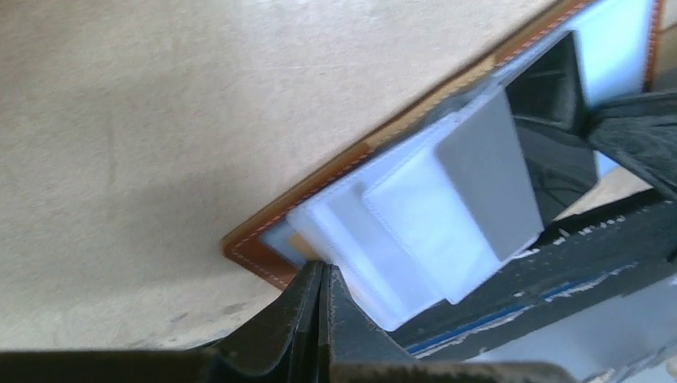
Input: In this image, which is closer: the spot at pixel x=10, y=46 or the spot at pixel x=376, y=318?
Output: Closer: the spot at pixel x=10, y=46
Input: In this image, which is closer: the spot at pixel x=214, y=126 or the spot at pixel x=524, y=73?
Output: Closer: the spot at pixel x=214, y=126
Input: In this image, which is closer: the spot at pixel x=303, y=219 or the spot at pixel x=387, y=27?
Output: Closer: the spot at pixel x=387, y=27
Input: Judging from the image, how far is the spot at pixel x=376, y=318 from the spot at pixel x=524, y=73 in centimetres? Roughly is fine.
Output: approx 11cm
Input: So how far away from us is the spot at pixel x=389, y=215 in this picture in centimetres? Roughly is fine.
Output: Looks like 14cm.
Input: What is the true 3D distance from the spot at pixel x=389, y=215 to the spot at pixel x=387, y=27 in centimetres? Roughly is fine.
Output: That's roughly 6cm.
